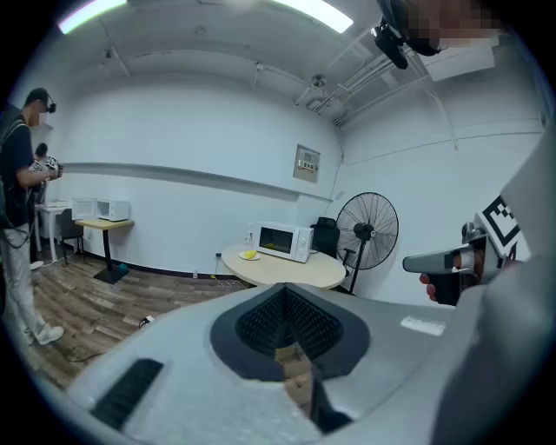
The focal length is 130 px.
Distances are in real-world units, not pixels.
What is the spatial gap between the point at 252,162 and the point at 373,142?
1836 mm

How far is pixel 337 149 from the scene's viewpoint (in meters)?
2.17

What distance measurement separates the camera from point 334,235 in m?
2.06

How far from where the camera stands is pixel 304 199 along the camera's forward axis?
2.06m

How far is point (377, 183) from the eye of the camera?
4.965 ft

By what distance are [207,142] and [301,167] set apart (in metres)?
1.40

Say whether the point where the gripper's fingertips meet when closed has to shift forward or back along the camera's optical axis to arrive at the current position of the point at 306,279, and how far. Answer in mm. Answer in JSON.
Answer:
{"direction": "forward", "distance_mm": 591}

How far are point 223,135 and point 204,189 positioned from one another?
78.3cm

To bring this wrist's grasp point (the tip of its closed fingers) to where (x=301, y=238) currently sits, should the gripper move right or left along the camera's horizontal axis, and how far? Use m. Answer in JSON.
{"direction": "right", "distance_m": 0.144}

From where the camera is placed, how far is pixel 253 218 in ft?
6.19

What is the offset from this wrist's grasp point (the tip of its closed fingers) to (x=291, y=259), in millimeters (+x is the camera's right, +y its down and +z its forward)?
(74, 252, 885)

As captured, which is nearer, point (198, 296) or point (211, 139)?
point (198, 296)

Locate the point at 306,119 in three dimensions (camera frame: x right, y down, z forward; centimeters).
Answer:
(43.3, -173.1, 189.7)

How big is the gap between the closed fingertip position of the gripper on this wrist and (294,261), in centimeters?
91.3

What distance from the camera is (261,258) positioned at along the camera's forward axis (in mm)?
942

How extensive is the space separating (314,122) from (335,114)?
49.6 cm

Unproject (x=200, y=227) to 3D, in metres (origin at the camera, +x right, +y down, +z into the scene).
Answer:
(-1.099, 0.094, 1.619)

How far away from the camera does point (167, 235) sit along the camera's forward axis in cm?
145.1

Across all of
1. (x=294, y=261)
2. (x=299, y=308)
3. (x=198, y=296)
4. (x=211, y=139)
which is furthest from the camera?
(x=211, y=139)

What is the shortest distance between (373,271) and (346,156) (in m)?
1.93

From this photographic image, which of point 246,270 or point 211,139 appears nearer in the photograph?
point 246,270

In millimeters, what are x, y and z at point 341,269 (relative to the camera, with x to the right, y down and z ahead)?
(455, 370, 893)

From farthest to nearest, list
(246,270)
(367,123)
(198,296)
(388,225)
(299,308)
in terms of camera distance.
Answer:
(367,123) → (198,296) → (388,225) → (246,270) → (299,308)

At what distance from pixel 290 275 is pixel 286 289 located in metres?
0.68

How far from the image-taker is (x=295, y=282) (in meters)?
0.66

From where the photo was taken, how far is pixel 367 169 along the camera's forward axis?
5.487 ft
